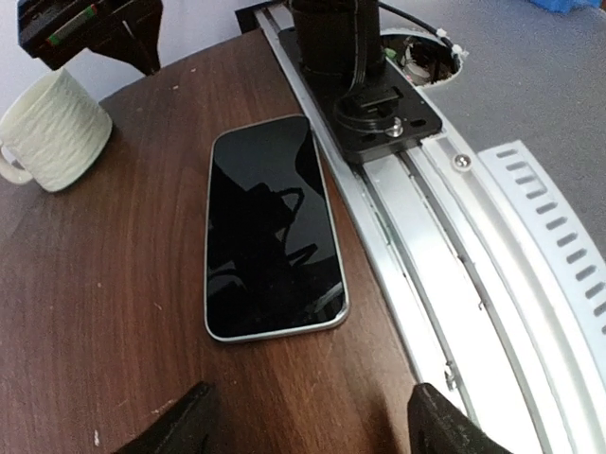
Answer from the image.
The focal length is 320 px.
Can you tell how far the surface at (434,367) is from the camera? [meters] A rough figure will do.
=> about 0.13 metres
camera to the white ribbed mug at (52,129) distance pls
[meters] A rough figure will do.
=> about 0.19 metres
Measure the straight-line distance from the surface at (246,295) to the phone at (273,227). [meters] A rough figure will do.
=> about 0.04 metres
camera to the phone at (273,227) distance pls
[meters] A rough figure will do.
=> about 0.17 metres
